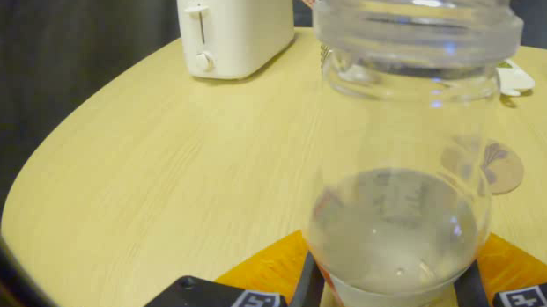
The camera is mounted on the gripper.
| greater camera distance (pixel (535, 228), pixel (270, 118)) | Pixel (270, 118) |
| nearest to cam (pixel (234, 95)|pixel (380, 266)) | Pixel (380, 266) |
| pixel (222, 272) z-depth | 19 cm |
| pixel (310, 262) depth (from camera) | 11 cm |
